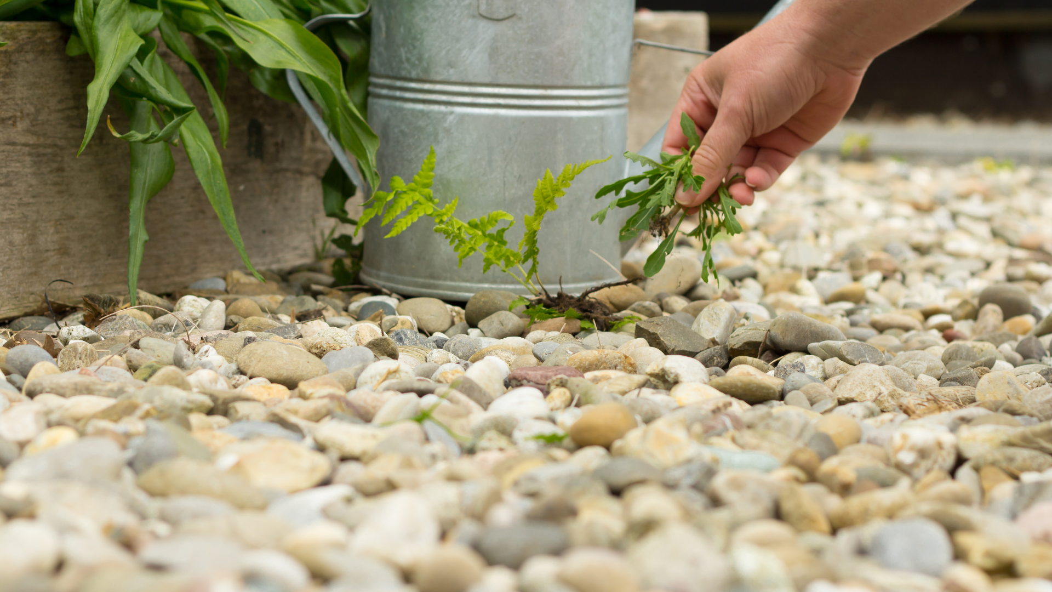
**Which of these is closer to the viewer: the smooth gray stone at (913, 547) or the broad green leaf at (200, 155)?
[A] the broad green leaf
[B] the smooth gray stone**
B

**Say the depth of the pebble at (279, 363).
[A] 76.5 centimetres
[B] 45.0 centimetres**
A

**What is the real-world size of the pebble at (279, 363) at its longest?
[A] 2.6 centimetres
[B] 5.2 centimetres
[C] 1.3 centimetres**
B

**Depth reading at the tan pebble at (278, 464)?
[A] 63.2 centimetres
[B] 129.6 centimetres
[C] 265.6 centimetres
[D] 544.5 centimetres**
A

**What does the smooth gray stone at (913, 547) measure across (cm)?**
2.3 centimetres.

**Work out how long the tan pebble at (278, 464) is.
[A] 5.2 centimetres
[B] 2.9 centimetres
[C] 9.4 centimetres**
A

